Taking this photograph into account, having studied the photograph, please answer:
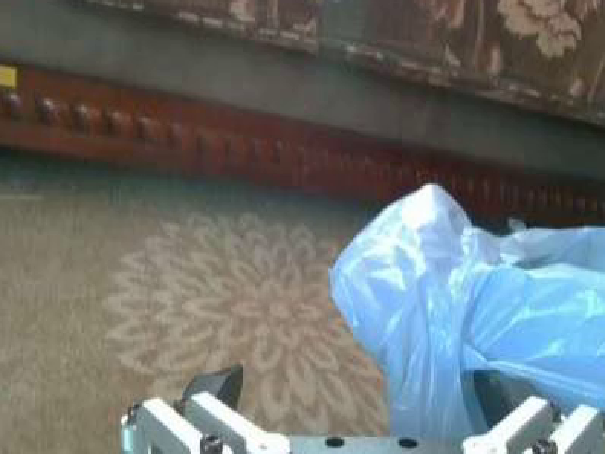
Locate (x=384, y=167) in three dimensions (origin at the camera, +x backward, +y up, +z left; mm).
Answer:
(-851, 78, -143)

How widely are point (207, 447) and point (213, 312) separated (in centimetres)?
54.5

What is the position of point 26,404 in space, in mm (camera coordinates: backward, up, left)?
(-493, -126, 261)

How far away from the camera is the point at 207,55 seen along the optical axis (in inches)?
27.98

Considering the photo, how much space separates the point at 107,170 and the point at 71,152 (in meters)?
0.18

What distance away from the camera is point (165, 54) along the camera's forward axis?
0.69 meters

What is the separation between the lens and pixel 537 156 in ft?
3.18

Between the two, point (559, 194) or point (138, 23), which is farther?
point (559, 194)

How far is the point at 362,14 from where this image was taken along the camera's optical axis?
2.188 feet

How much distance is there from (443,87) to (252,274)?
400 millimetres

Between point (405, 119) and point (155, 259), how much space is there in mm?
441

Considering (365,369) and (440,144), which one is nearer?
(365,369)

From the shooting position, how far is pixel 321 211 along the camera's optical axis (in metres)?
0.97

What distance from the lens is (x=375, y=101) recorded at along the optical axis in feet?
2.68

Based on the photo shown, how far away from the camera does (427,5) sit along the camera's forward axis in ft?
2.27

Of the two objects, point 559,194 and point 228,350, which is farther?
point 559,194

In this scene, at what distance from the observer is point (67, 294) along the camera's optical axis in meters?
0.62
